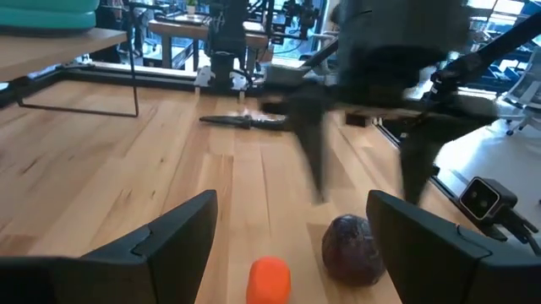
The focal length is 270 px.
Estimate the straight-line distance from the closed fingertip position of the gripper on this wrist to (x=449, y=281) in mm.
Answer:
56

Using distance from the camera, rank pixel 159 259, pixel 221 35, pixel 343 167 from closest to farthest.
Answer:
pixel 159 259, pixel 343 167, pixel 221 35

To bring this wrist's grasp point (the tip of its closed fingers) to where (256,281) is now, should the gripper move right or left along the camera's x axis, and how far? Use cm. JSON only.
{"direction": "left", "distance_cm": 2.3}

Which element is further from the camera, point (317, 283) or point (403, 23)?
point (317, 283)

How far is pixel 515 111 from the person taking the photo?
3.38m

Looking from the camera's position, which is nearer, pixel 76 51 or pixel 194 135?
pixel 76 51

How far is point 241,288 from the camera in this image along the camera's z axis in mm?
241

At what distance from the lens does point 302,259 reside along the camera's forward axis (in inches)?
10.87

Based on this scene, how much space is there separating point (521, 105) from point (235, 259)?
4.42 metres

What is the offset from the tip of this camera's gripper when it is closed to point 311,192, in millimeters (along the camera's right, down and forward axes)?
(44, 33, 269)

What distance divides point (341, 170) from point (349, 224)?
19.5 cm

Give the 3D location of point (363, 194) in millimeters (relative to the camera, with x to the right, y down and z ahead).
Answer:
(129, 57, 391)

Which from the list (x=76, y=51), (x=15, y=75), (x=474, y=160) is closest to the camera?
(x=15, y=75)

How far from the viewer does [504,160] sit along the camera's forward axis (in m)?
2.71

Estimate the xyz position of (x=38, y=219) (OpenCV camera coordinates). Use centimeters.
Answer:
(-23.8, 6.6, 27.6)

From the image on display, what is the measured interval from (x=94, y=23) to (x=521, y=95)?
446.5cm

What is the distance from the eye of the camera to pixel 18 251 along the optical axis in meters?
0.24

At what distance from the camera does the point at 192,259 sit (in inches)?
3.14

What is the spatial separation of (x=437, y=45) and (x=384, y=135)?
45.1cm

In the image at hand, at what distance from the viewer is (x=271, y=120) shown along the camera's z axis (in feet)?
1.79

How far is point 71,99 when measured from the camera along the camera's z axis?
21.56 inches

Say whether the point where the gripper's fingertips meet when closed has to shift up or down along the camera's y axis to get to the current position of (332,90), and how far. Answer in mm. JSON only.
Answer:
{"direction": "up", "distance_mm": 69}

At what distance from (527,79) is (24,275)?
458.1 centimetres

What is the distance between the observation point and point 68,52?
0.30 m

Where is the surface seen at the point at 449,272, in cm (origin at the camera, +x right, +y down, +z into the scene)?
(4.3, 2.8, 6.5)

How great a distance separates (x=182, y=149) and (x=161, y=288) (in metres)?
0.39
